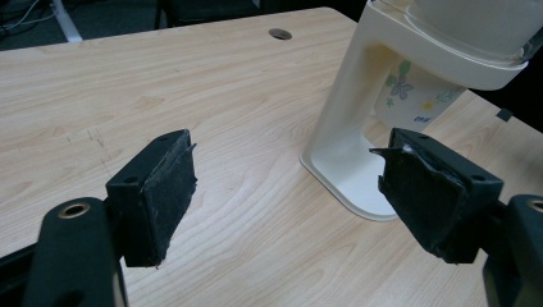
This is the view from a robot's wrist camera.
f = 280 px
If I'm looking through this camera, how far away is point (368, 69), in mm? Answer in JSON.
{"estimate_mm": 256}
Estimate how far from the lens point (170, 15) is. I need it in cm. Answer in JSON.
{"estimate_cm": 107.3}
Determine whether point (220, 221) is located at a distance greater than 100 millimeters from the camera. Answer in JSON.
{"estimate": true}
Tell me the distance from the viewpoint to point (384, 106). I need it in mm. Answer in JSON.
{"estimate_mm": 254}
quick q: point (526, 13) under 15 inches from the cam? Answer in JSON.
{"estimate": true}
